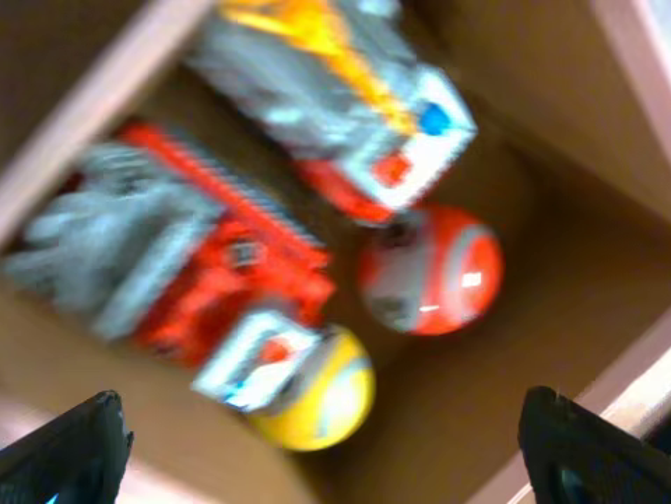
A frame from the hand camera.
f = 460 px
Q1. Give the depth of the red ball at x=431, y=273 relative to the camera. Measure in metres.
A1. 0.181

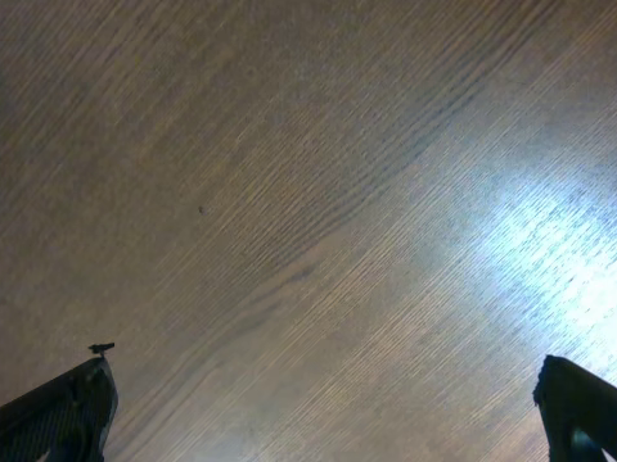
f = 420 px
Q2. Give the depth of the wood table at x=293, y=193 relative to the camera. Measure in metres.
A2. 0.280

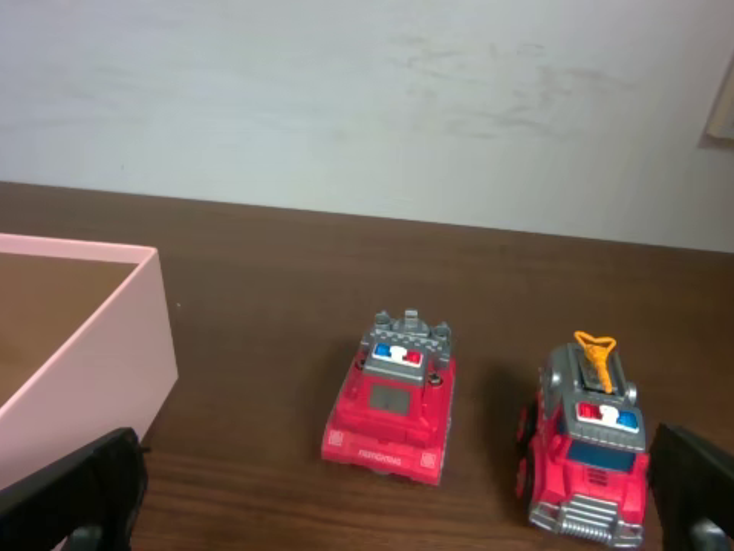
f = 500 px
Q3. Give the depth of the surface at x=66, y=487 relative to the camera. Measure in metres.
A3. 0.077

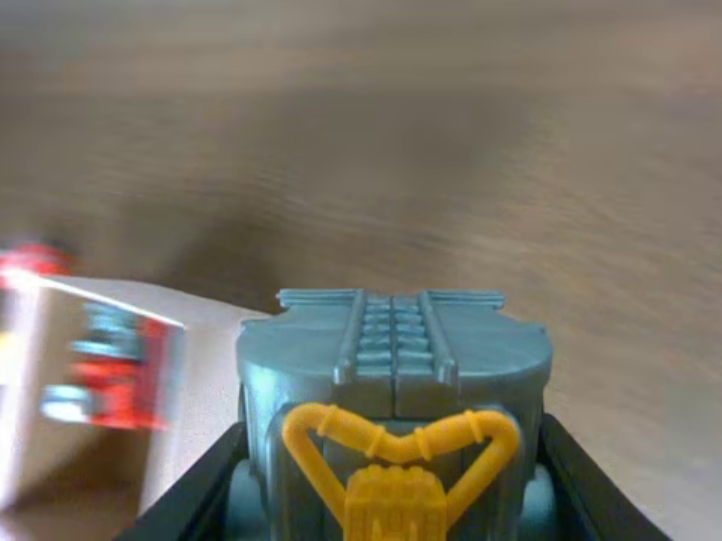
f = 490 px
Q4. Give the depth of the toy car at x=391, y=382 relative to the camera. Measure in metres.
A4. 0.070

